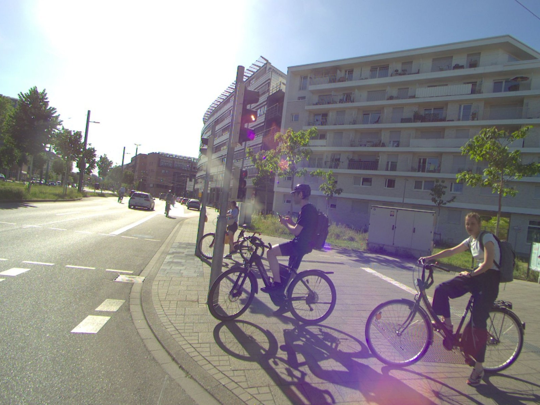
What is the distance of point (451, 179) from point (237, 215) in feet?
110

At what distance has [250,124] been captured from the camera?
5030mm

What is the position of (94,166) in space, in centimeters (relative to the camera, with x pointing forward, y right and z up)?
(4388, -2208, 434)

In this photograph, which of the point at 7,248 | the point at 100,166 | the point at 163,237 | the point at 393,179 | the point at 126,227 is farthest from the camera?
the point at 100,166

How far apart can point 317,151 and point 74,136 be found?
27646mm

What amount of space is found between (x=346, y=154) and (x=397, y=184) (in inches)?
301

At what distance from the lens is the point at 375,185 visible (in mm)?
40120

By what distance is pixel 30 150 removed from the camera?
21.5 meters

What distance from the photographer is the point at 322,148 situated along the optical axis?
4410cm

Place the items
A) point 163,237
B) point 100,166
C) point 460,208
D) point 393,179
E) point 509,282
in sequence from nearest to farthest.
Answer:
point 509,282 → point 163,237 → point 460,208 → point 393,179 → point 100,166

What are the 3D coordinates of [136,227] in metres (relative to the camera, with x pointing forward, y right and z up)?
(14.77, -5.72, -1.05)

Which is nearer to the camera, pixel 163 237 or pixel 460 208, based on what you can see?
pixel 163 237

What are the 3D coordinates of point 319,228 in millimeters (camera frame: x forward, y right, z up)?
(4470, 683, -342)

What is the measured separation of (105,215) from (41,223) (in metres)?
6.93

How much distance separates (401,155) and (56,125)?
1317 inches

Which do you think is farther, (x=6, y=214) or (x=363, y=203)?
(x=363, y=203)

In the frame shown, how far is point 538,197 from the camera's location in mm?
30825

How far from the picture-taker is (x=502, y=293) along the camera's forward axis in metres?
3.28

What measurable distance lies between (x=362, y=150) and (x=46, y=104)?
31.7m

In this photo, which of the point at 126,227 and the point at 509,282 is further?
the point at 126,227

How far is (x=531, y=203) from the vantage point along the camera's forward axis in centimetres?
3094

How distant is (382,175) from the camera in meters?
39.6

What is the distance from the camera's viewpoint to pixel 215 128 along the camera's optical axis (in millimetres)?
9338
